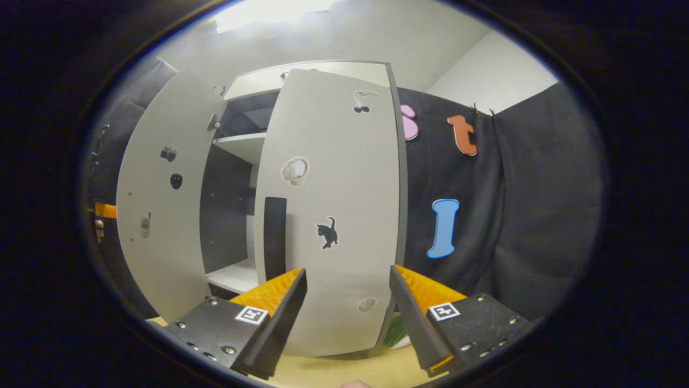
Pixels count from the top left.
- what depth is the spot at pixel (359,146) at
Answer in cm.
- Roughly 30.3 cm.
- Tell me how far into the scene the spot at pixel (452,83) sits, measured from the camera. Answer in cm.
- Roughly 119.2 cm.
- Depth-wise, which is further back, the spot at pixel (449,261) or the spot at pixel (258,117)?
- The spot at pixel (449,261).
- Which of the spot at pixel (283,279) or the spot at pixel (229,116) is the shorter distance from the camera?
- The spot at pixel (283,279).
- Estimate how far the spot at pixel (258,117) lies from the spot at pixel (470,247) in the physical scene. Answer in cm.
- Roughly 116.5 cm.
